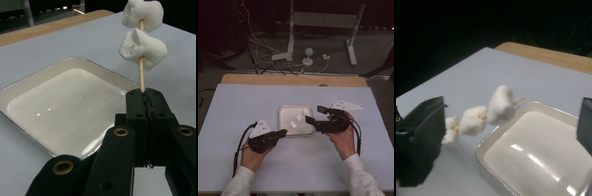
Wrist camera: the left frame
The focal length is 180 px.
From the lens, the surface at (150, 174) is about 178 mm away.
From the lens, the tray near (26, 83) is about 266 mm away.
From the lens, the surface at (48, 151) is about 181 mm away.
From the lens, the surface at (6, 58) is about 337 mm away.
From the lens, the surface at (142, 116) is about 77 mm away.
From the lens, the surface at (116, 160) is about 56 mm away.
